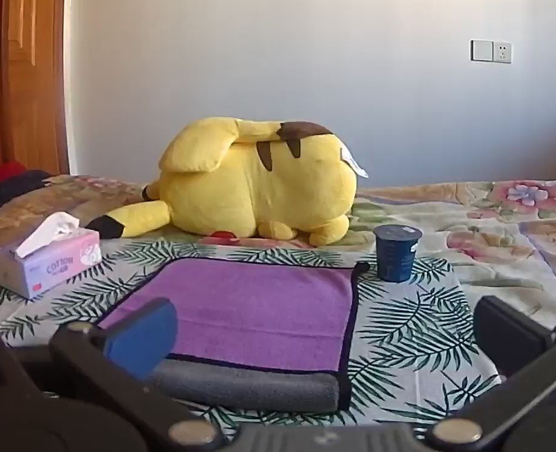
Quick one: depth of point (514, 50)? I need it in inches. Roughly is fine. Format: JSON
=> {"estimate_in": 59}
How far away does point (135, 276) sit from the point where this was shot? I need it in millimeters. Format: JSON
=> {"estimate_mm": 622}
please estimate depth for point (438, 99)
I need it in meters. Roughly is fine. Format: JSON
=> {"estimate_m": 1.62}
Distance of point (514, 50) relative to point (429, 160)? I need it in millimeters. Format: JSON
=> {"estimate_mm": 576}
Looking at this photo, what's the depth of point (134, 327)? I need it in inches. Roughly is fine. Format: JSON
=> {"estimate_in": 4}
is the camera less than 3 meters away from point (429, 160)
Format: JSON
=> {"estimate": true}
